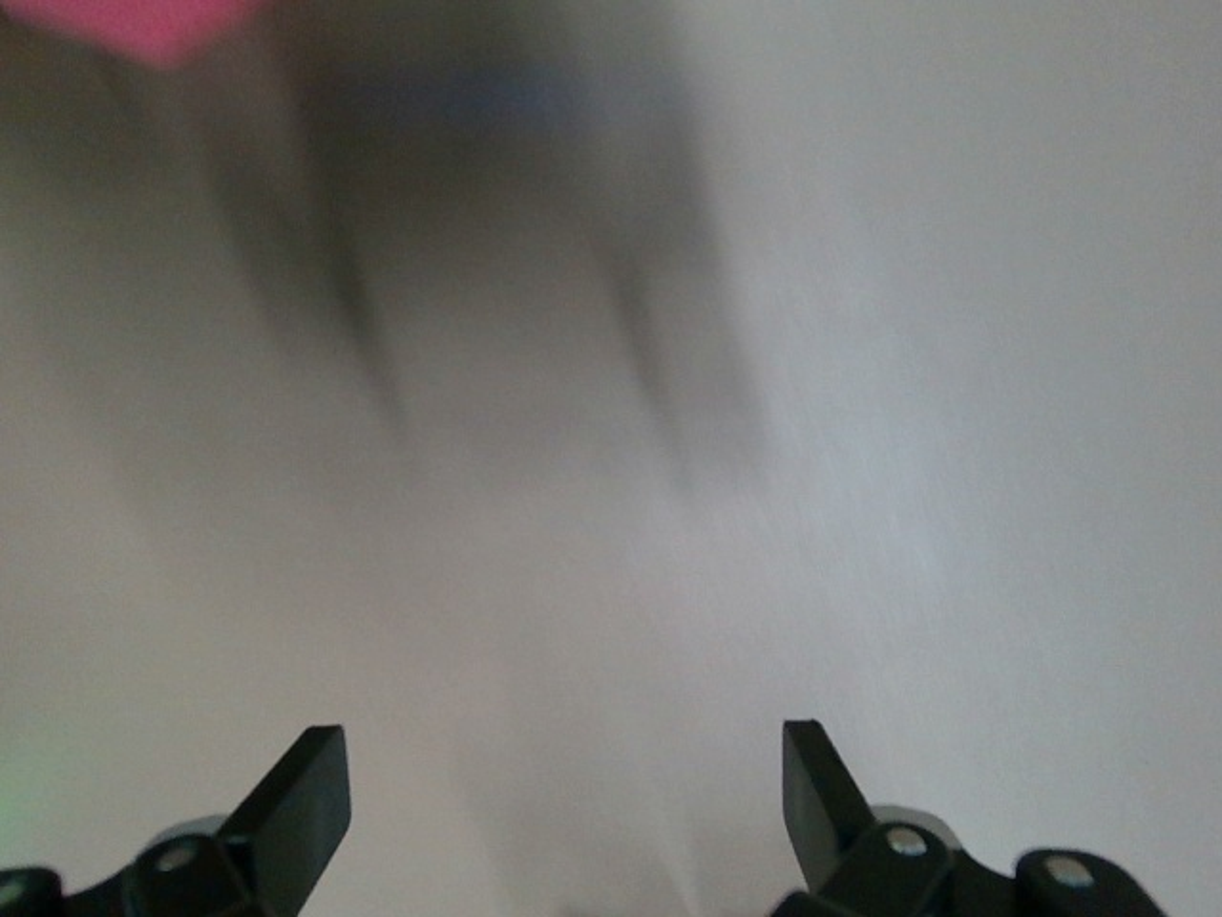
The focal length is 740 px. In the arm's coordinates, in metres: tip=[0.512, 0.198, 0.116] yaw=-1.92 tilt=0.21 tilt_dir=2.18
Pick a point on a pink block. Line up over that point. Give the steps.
Pink block: at (159, 33)
Going straight down, the gripper lands at: (621, 530)
Offset right in the image ≈ -0.150 m
Offset up in the image ≈ 0.171 m
Image right, in the arm's axes = (cos(yaw), sin(yaw)) = (cos(-1.92), sin(-1.92)) = (-0.342, -0.940)
Image up, in the arm's axes = (-sin(yaw), cos(yaw)) = (0.940, -0.342)
Move = offset right × image right + offset up × image up = -0.150 × (-0.342, -0.940) + 0.171 × (0.940, -0.342) = (0.212, 0.083) m
New position = tip + move = (0.512, 0.198) + (0.212, 0.083) = (0.724, 0.281) m
Distance to move = √(0.212² + 0.083²) = 0.228 m
Lined up before the move (within 0.02 m)? 0.228 ≥ 0.02, so no
